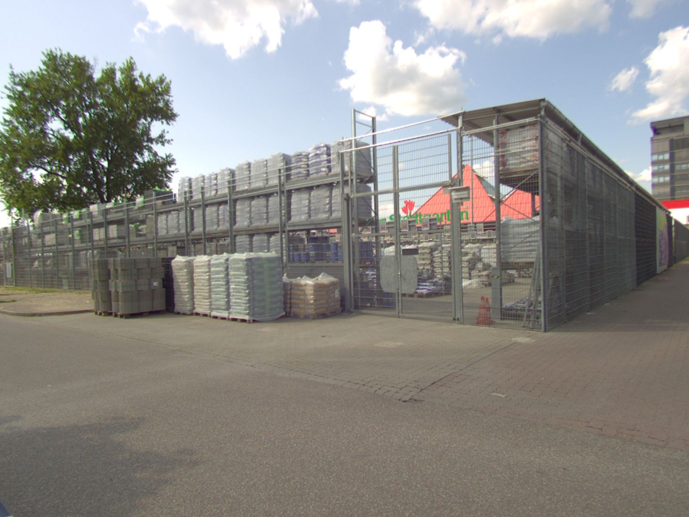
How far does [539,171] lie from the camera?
10047mm

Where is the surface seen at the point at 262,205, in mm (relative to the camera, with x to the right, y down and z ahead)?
(-2783, -1744, 14964)

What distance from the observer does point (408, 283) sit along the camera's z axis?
10732 millimetres

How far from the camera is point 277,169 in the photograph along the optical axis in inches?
568

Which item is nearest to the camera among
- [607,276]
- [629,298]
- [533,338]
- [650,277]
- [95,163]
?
[533,338]

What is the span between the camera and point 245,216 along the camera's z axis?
15.5 meters

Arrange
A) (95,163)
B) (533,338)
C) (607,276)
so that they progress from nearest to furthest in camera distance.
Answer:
(533,338), (607,276), (95,163)

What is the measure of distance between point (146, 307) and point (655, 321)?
1250 cm

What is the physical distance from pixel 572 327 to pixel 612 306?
495cm

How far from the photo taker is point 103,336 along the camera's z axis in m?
9.37

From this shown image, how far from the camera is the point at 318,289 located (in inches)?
437

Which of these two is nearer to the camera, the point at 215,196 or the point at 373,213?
the point at 373,213

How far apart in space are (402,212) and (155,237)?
12017mm

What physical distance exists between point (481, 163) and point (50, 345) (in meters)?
9.44

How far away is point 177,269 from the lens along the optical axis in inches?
492

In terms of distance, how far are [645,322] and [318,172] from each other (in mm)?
8862

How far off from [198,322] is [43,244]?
71.3 feet

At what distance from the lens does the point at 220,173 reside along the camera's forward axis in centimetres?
1641

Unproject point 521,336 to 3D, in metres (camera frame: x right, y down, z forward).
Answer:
(3.23, 1.38, 8.33)

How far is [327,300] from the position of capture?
1137 cm

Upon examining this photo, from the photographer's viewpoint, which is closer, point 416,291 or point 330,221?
point 416,291

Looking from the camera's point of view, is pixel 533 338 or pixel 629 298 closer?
pixel 533 338

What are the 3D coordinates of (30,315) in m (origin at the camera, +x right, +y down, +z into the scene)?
(-9.82, 1.72, 13.42)
